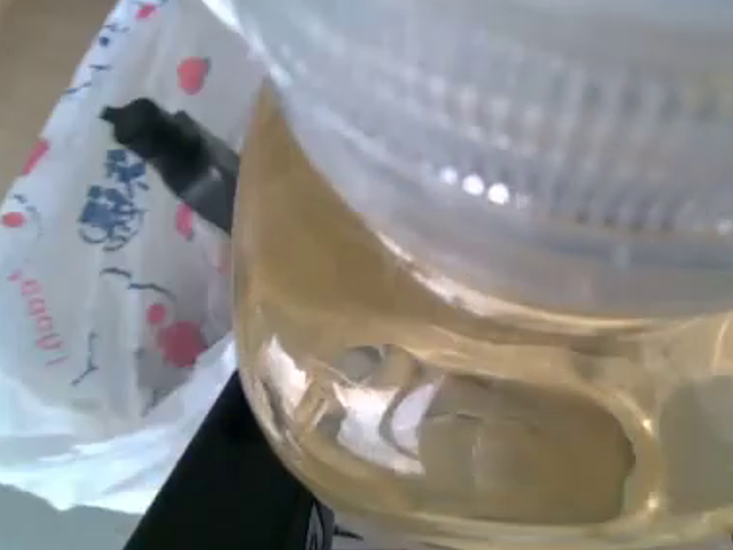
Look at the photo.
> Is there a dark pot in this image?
no
> Find the bag and give the pixel. Answer skip if you can't see it.
(69, 341)
